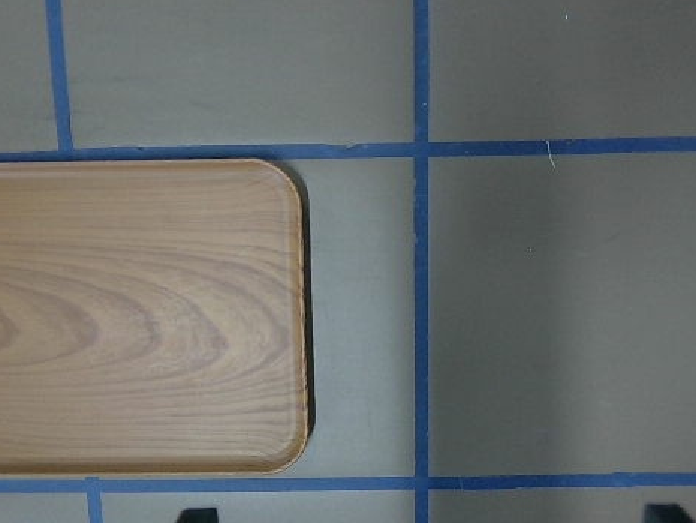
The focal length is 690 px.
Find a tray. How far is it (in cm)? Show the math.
Pixel: (96, 316)
Edge pixels: (95, 162), (99, 470)
Apparent size = sqrt((99 - 95)^2 + (470 - 162)^2) = 308 px
Physical size: about 22.5 cm
Depth = focal length * physical size / apparent size = 690 * 22.5 / 308 = 50.4 cm
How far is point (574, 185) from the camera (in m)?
0.474
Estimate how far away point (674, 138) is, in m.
0.468
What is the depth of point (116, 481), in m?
0.512
